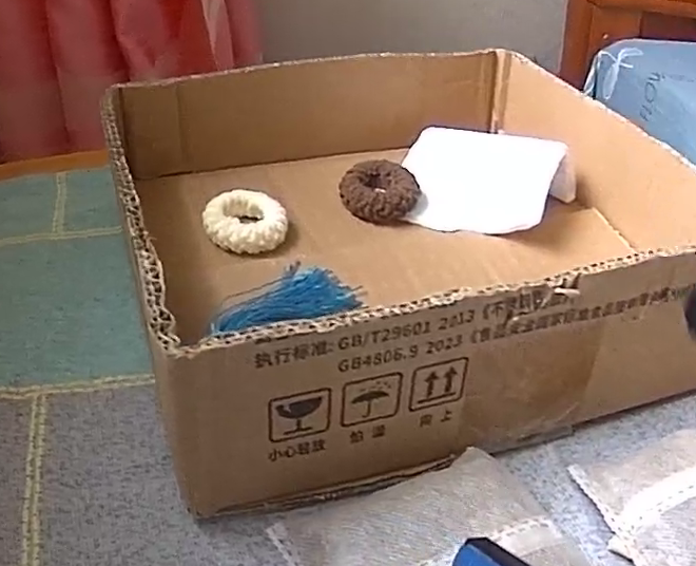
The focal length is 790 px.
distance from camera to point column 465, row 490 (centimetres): 25.7
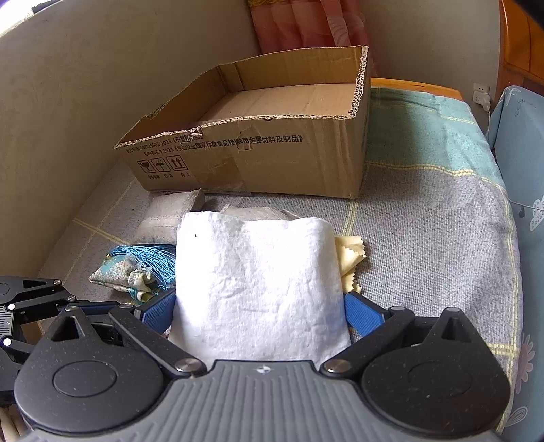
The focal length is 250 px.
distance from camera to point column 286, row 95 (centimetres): 33.7
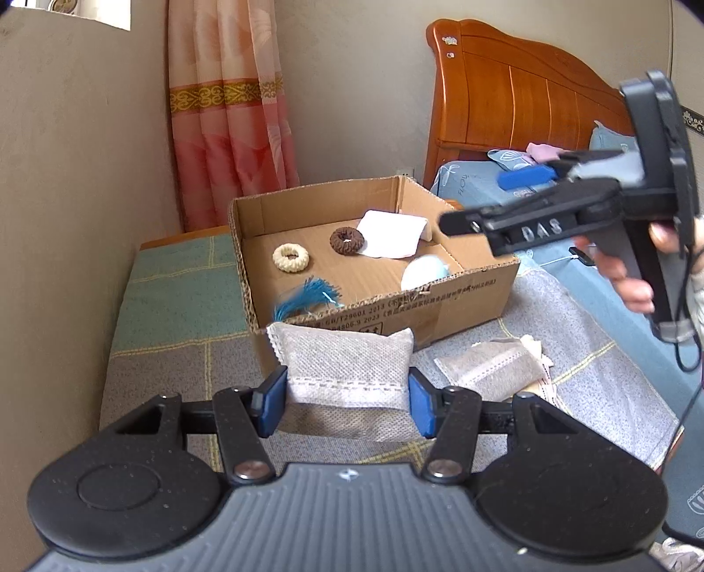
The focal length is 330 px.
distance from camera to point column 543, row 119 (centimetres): 119.0
